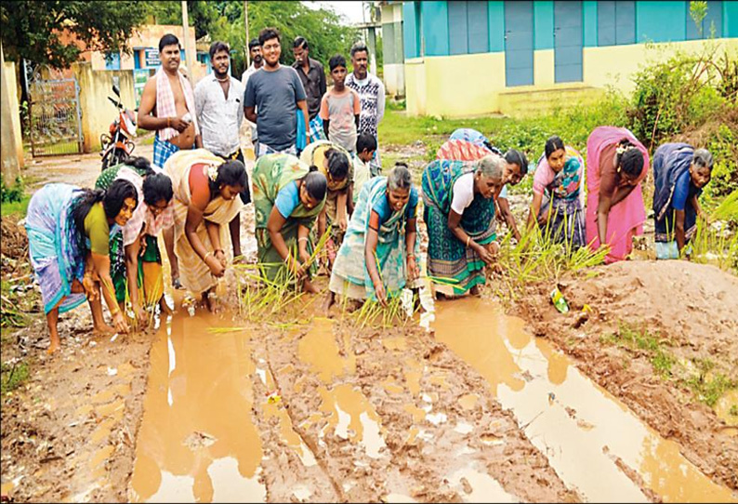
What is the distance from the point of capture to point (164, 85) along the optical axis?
7016mm

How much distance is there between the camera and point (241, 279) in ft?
24.4

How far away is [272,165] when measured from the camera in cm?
642

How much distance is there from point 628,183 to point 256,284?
10.4 ft

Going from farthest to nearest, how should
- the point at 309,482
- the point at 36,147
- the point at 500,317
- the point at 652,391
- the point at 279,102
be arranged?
the point at 36,147
the point at 279,102
the point at 500,317
the point at 652,391
the point at 309,482

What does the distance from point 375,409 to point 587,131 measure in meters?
7.89

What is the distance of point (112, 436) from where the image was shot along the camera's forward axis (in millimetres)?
4391

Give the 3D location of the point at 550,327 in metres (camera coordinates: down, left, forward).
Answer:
(0.54, -1.29, 5.93)

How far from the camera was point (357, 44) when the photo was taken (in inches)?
348

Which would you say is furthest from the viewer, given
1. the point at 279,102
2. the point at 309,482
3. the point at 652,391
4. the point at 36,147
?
the point at 36,147

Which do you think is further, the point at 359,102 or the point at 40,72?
the point at 40,72

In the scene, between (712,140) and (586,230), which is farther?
(712,140)

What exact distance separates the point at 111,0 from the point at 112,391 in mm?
14812

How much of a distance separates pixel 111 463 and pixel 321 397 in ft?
4.15

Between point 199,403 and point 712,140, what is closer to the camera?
point 199,403

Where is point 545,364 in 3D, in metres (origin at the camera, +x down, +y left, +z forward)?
(0.73, -1.15, 5.43)

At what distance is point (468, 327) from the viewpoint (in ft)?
20.1

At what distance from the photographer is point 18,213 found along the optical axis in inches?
339

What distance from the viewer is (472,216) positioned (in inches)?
250

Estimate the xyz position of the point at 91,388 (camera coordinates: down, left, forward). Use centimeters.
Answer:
(83, 168, 506)

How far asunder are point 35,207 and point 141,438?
75.3 inches

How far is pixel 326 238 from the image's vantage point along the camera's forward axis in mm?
6492

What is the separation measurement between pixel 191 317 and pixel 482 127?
11.8m
